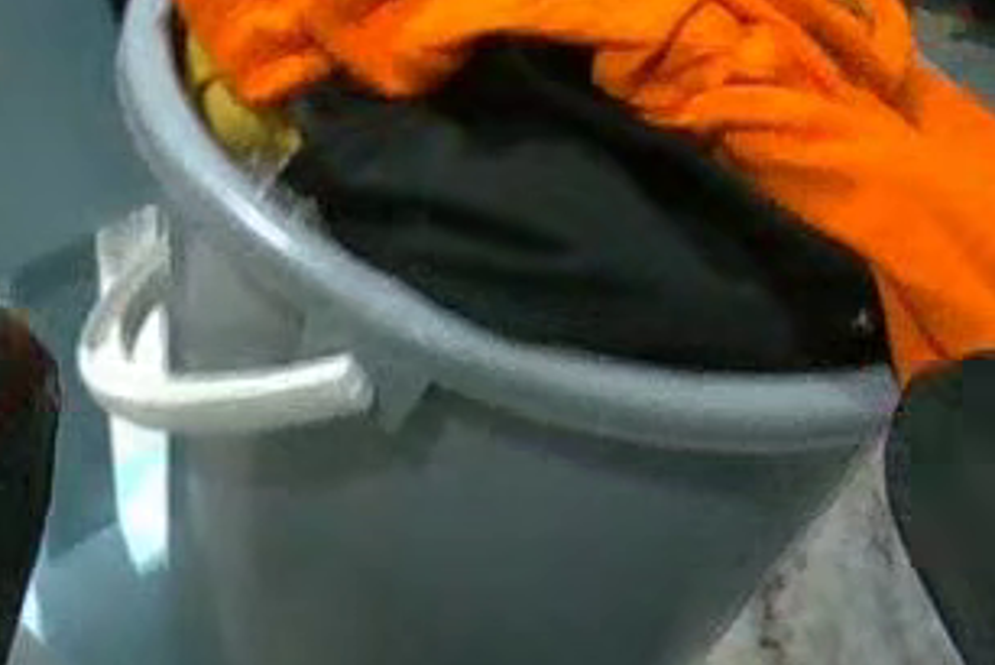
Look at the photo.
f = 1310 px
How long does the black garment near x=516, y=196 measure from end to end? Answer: 15.8 centimeters.
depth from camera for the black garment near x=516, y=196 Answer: 33.6 centimeters.
